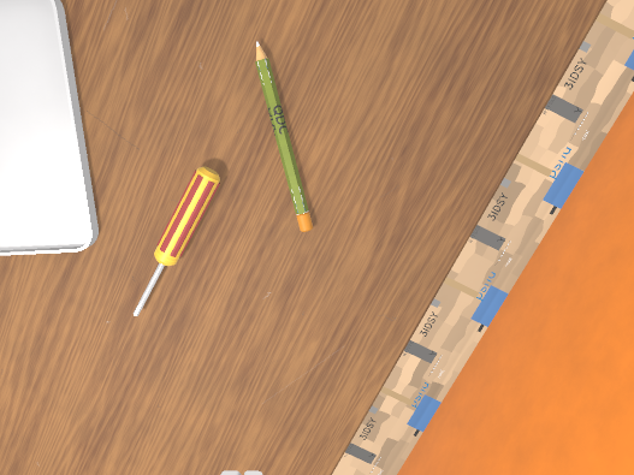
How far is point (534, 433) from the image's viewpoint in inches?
30.37

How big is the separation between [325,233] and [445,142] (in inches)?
4.13

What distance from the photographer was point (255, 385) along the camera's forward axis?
16.74 inches

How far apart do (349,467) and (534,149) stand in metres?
0.744

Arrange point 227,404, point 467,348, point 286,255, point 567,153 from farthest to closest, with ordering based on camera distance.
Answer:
point 467,348 → point 567,153 → point 227,404 → point 286,255

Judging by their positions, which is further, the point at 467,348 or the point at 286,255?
the point at 467,348

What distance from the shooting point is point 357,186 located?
38.7 centimetres

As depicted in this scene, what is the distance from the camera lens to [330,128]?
379 millimetres

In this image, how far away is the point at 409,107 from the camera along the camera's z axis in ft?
1.227

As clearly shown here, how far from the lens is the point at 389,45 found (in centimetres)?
36.6

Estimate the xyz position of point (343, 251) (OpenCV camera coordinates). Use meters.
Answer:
(0.019, 0.011, 0.398)

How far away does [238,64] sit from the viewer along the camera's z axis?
0.373 meters

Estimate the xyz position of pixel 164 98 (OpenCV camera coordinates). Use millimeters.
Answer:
(-107, -97, 380)

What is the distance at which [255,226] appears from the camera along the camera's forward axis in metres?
0.397

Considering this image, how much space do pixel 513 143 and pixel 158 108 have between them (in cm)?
24.6

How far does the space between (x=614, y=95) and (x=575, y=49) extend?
71.7cm
